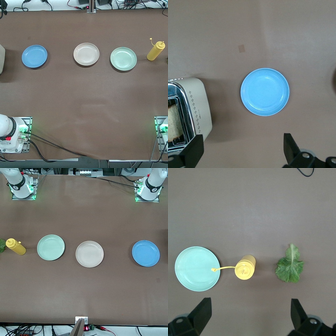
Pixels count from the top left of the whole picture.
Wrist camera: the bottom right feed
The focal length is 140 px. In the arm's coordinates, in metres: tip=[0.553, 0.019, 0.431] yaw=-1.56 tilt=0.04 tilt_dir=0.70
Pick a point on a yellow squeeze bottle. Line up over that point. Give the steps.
Yellow squeeze bottle: pixel (245, 267)
Going straight down, the gripper lands at: (260, 257)
Error right in the image ≈ -0.045 m
Error up in the image ≈ -0.011 m
Image right, in the arm's axes = (cos(yaw), sin(yaw)) = (cos(-1.56), sin(-1.56)) = (0.011, -1.000)
Image up, in the arm's axes = (-sin(yaw), cos(yaw)) = (1.000, 0.011)
Move = error right * image right + error up * image up = -0.045 * (0.011, -1.000) + (-0.011) * (1.000, 0.011) = (-0.011, 0.045) m
Target = tip + move = (0.553, 0.019) + (-0.011, 0.045) = (0.542, 0.064) m
Distance to move = sqrt((-0.011)^2 + 0.045^2) = 0.046 m
Lined up before moving (within 0.02 m)? 0.046 >= 0.02, so no
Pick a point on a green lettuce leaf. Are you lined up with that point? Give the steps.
Green lettuce leaf: pixel (289, 266)
Going straight down, the gripper lands at: (260, 257)
Error right in the image ≈ 0.127 m
Error up in the image ≈ -0.036 m
Image right, in the arm's axes = (cos(yaw), sin(yaw)) = (cos(-1.56), sin(-1.56)) = (0.011, -1.000)
Image up, in the arm's axes = (-sin(yaw), cos(yaw)) = (1.000, 0.011)
Move = error right * image right + error up * image up = 0.127 * (0.011, -1.000) + (-0.036) * (1.000, 0.011) = (-0.035, -0.127) m
Target = tip + move = (0.553, 0.019) + (-0.035, -0.127) = (0.518, -0.108) m
Distance to move = sqrt((-0.035)^2 + (-0.127)^2) = 0.132 m
Lined up (within 0.02 m)? 0.132 >= 0.02, so no
